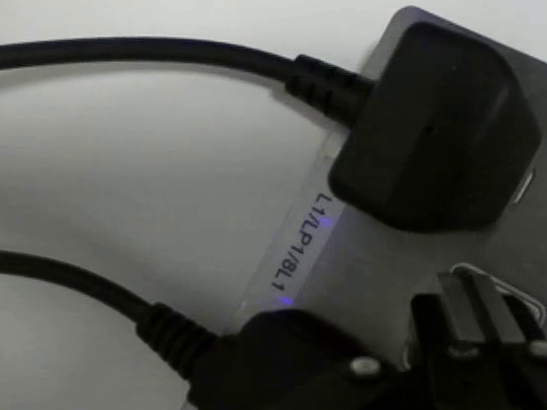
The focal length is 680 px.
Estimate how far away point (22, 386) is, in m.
0.22
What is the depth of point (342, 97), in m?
0.18
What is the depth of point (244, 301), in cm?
19.9
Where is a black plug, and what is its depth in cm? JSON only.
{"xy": [443, 141], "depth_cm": 16.0}
